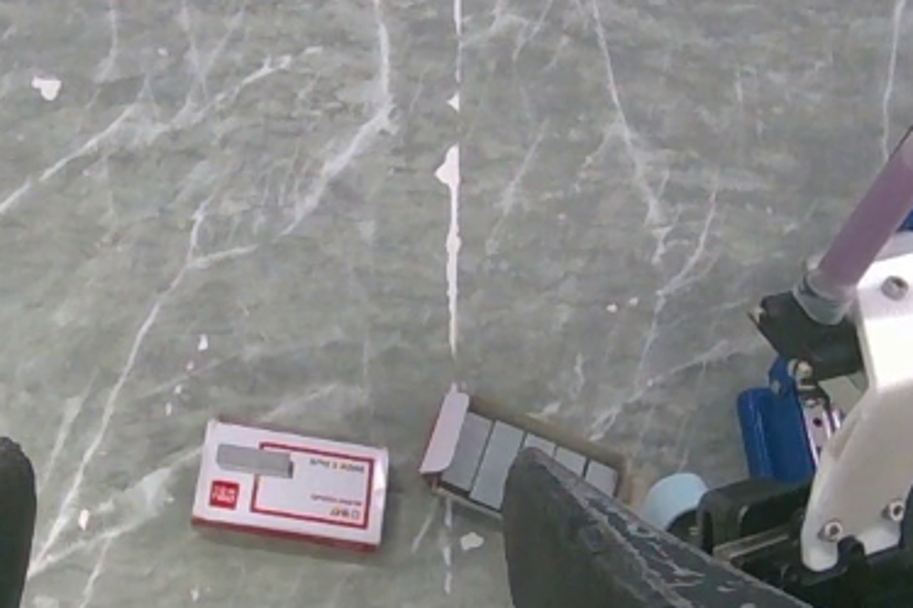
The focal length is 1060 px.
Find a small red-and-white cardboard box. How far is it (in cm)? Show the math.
Position in the image: (284, 484)
Endpoints: (201, 471), (385, 500)
Apparent size = √((385 − 201)² + (500 − 471)²) = 186 px
Real size ≈ 6.8 cm
Depth = focal length × real size ÷ apparent size = 1060 × 6.8 ÷ 186 = 38.8 cm
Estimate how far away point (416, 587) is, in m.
0.393
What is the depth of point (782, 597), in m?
0.091
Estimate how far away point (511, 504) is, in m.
0.143
